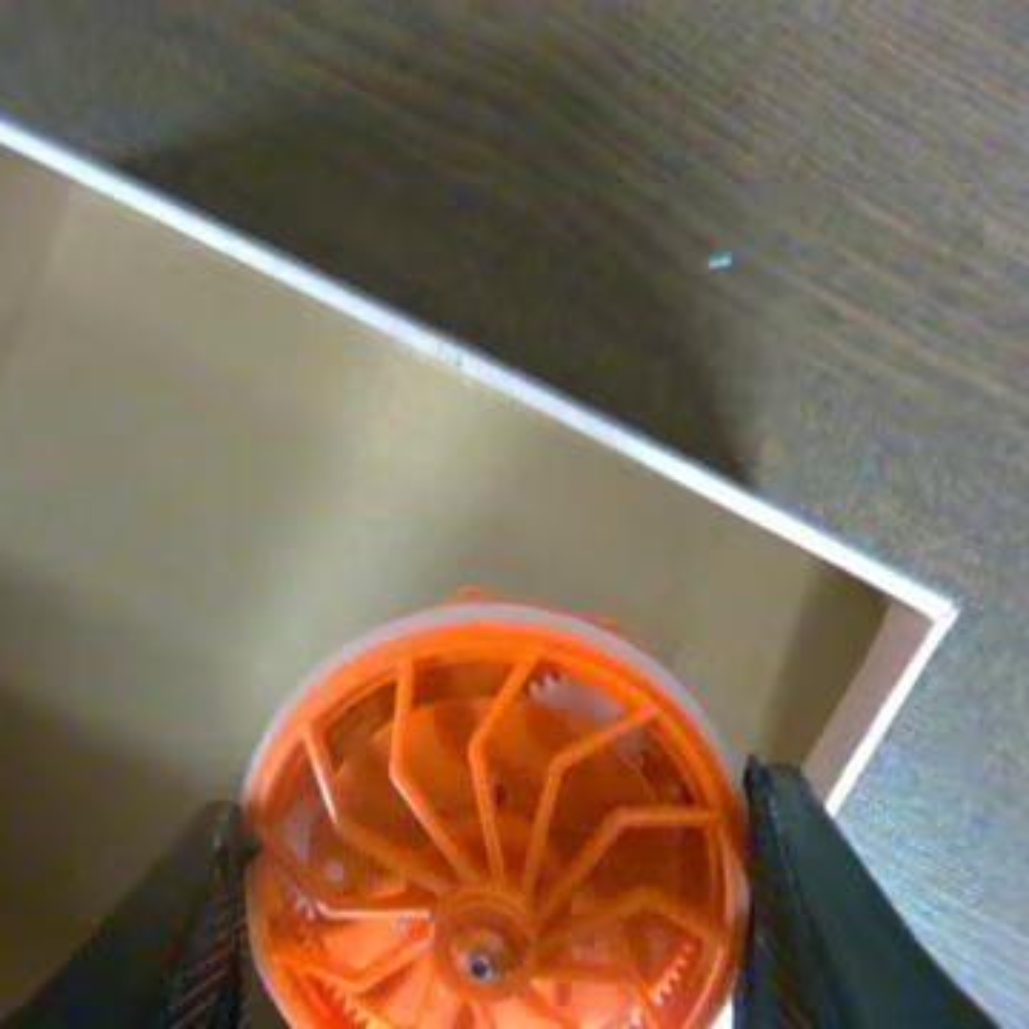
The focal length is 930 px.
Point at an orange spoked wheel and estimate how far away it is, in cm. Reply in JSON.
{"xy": [495, 816], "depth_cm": 8.4}
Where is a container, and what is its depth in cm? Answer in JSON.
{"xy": [18, 467], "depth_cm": 23.7}
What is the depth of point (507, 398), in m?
0.22
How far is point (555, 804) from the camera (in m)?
0.09
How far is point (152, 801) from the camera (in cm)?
24.4
